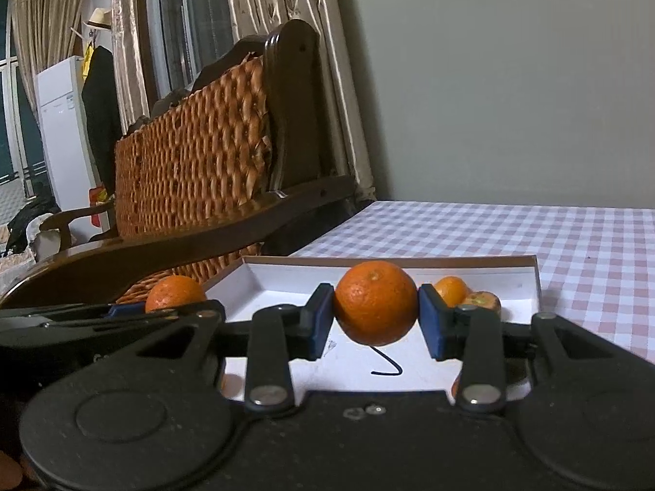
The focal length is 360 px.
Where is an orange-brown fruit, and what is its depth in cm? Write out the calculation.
Position in the image: (375, 298)
Edge pixels: (376, 260), (376, 345)
Span in pixels = 345 - 260 = 85 px
Real span ≈ 3.3 cm
Depth = focal length · real span / span in pixels = 360 · 3.3 / 85 = 14.0 cm
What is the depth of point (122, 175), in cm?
143.5
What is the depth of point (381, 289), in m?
0.132
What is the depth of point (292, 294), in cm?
39.5
